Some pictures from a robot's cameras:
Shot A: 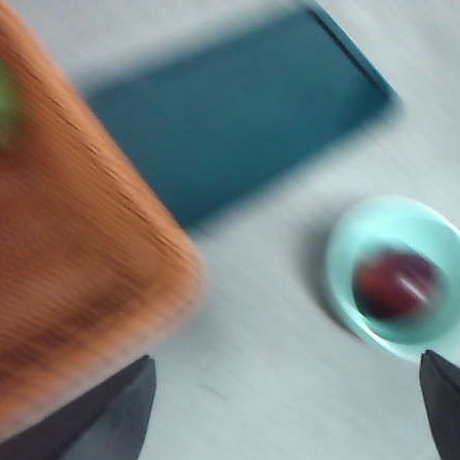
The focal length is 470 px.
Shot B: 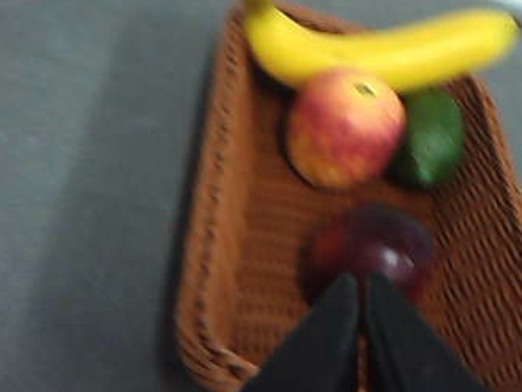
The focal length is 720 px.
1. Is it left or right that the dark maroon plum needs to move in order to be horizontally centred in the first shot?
left
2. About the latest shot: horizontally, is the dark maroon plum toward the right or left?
right
